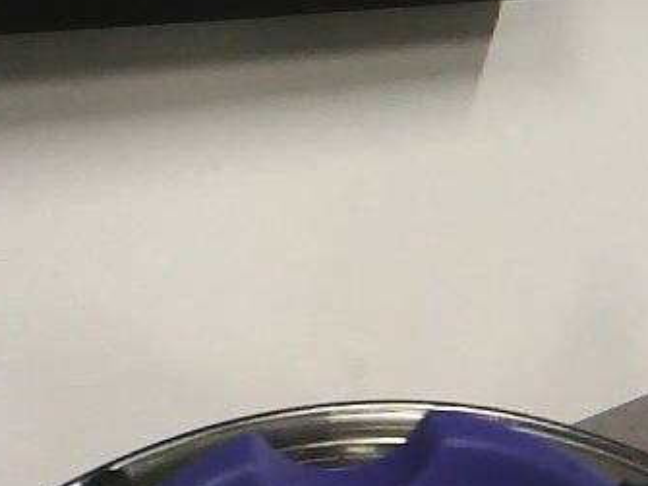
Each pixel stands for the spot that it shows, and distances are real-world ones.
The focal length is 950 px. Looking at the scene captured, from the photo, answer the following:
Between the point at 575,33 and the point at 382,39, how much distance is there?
5.46 inches

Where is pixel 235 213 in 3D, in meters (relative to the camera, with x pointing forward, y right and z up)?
(0.484, -0.045, 0.015)

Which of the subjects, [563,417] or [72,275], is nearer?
[72,275]

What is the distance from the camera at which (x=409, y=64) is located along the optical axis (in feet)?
1.691

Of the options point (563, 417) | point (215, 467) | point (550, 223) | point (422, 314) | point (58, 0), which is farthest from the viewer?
point (563, 417)

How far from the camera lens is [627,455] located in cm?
17.0

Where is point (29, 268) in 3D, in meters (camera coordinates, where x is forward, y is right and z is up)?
(0.438, -0.131, -0.012)

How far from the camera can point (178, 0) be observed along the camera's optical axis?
0.378m

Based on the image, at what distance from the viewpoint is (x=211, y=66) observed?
0.460 m

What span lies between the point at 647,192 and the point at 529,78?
0.140 metres

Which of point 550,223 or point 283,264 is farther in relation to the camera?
point 550,223

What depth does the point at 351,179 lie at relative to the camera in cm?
51.4

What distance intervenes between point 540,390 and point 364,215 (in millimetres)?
201

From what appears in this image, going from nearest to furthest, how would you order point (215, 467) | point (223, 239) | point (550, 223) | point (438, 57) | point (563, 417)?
1. point (215, 467)
2. point (223, 239)
3. point (438, 57)
4. point (550, 223)
5. point (563, 417)

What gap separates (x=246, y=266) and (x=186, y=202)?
0.158 feet

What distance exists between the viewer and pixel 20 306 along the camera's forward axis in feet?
1.443

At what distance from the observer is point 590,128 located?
0.596m

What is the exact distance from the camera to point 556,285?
24.24 inches

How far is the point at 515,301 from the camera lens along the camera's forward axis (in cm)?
59.9

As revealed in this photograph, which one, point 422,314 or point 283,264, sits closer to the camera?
point 283,264

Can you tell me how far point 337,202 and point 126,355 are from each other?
135 mm

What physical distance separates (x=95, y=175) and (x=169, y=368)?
4.19 inches

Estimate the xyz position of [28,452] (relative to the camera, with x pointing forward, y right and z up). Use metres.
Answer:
(0.458, -0.139, -0.099)
